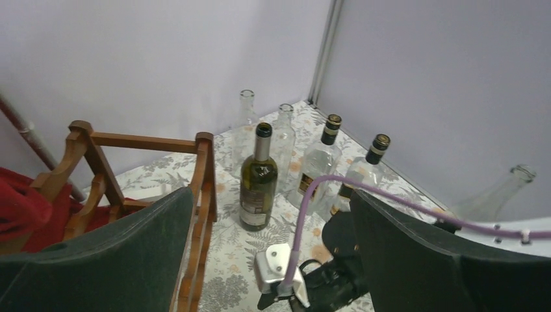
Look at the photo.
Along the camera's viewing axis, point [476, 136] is 68.9 cm out.
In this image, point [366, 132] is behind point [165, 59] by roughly 33.4 cm.
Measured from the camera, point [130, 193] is 68.0 cm away.
